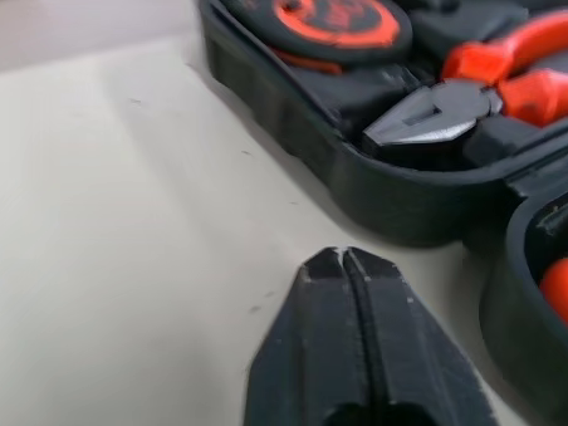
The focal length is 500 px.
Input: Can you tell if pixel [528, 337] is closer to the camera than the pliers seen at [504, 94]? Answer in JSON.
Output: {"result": true}
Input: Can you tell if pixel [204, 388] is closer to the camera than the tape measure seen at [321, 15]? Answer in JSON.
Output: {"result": true}
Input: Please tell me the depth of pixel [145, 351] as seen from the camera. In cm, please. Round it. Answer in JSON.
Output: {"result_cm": 12}
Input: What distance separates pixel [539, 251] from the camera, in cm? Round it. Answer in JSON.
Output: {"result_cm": 12}
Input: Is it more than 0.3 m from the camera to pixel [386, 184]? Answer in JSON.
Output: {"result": false}
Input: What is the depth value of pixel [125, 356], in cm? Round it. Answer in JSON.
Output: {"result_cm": 12}
